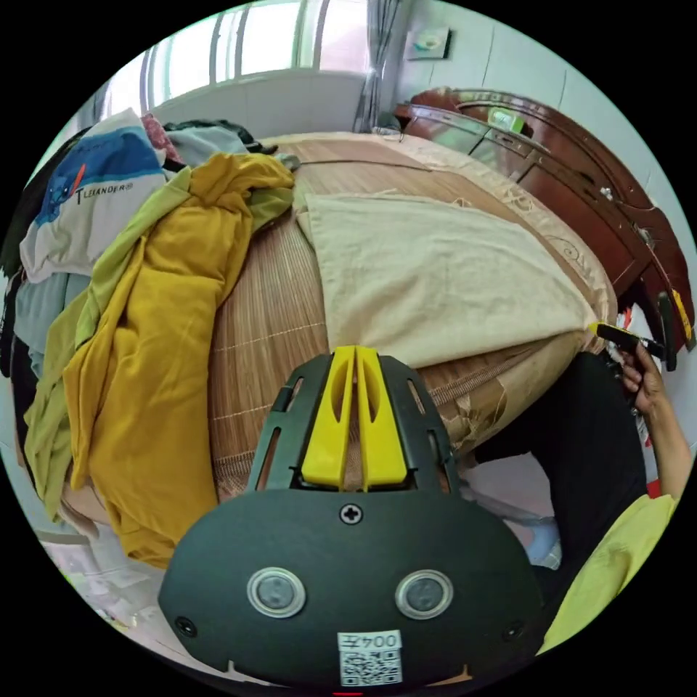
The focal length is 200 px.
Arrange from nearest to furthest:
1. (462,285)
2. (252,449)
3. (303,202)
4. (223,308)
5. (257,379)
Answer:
1. (252,449)
2. (257,379)
3. (223,308)
4. (462,285)
5. (303,202)

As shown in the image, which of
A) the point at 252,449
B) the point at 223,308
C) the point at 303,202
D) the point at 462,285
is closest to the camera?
the point at 252,449

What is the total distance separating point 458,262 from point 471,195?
63.6 cm

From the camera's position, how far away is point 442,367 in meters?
0.228

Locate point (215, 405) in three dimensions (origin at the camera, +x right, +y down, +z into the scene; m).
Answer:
(-0.144, 0.055, 0.184)

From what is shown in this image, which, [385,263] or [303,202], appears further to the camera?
[303,202]

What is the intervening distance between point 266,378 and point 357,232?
28.2 centimetres

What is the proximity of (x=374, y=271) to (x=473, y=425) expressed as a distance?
24.1 centimetres

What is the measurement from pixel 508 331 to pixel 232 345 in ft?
1.262

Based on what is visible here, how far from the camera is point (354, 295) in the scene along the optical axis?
0.242m

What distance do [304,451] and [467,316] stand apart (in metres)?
0.277

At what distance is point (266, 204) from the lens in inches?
12.74

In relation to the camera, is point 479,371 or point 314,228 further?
point 314,228

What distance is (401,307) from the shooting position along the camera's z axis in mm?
247

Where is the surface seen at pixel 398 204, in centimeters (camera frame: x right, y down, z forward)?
(11.3, -35.9, 40.9)

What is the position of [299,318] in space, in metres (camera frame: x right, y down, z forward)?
(-0.065, -0.044, 0.247)

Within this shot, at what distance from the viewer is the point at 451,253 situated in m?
0.330

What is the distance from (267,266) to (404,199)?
0.399 meters

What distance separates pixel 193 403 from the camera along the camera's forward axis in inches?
5.65

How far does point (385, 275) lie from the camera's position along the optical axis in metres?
0.268

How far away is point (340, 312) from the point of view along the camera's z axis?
0.229m

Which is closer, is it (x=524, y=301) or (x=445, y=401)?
(x=445, y=401)

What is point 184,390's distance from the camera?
0.455 ft
